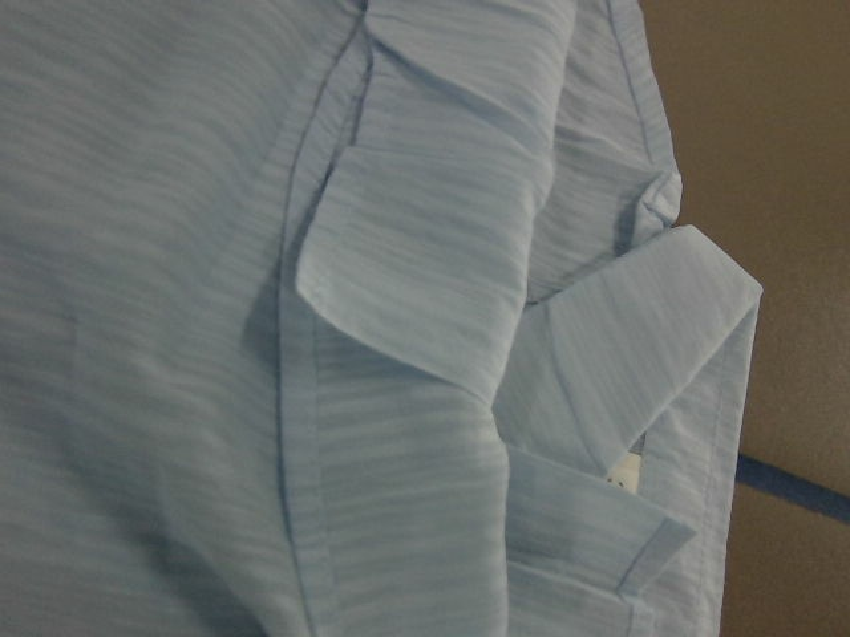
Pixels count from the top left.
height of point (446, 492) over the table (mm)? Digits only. 18
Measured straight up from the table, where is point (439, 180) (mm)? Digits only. 16
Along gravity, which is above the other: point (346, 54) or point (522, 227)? point (522, 227)
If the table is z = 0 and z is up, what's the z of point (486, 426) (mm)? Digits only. 20
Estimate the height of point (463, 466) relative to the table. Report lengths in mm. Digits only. 20
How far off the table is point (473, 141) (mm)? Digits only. 19
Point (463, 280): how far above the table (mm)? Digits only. 19
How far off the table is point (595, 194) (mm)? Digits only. 0
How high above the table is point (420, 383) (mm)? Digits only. 15
